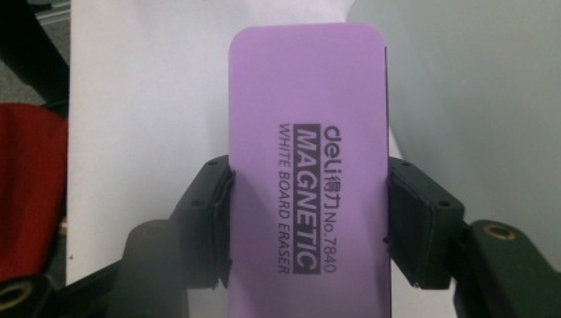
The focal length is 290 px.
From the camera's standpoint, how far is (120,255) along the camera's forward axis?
0.478 feet

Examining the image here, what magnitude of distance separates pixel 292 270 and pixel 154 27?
188mm

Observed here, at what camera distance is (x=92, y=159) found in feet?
0.536

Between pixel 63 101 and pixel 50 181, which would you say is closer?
pixel 50 181

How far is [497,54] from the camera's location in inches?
4.50

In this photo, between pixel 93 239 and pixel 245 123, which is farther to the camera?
pixel 93 239

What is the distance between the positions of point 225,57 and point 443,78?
126mm

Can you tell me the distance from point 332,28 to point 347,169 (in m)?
0.042

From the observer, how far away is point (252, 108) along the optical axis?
0.089 meters

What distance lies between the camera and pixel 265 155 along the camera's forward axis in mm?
88

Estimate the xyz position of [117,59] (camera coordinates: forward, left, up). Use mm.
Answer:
(188, 105, 64)

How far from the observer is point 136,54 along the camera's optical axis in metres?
0.189

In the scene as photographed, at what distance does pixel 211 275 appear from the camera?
0.238 feet

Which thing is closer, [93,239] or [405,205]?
[405,205]

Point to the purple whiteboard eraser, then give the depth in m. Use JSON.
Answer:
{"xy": [307, 165], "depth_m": 0.087}

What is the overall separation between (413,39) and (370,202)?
0.347 feet

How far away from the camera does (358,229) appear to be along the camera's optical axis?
8.5cm

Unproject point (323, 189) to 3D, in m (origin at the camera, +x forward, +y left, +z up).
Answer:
(0.086, -0.013, -0.009)
